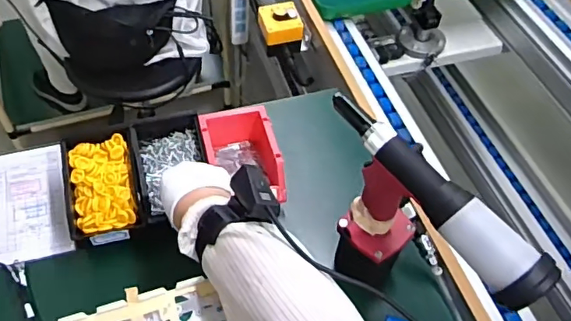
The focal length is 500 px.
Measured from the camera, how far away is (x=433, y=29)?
3.760 feet

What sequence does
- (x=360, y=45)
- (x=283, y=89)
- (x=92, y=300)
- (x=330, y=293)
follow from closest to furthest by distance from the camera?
(x=330, y=293)
(x=92, y=300)
(x=360, y=45)
(x=283, y=89)

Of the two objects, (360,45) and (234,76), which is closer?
(360,45)

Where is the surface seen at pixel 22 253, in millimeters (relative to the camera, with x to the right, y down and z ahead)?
(-381, 135, 690)

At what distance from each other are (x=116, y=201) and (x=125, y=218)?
3.0 cm

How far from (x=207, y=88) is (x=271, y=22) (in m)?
0.874

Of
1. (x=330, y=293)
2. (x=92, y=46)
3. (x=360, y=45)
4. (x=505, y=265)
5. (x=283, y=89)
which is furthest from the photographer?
(x=283, y=89)

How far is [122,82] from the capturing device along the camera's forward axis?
1.197 meters

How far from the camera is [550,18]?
3.587ft

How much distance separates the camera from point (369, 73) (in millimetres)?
973

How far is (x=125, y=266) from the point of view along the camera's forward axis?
68.2 cm

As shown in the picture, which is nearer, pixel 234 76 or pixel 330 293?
pixel 330 293

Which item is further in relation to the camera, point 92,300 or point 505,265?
point 92,300

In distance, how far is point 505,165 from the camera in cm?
131.1

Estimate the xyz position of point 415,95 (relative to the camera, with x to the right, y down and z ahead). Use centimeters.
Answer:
(36.6, -18.1, 150.9)

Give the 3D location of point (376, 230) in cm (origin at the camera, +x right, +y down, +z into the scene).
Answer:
(11.1, 8.9, 63.4)

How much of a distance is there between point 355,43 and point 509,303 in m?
0.644

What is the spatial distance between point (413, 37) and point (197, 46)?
475mm

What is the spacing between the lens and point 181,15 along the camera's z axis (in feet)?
3.798

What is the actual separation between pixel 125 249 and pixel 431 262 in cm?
42.5

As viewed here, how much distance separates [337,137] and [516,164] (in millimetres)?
662

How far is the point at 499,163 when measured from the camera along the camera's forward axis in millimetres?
1319

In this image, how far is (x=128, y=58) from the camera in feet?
3.762
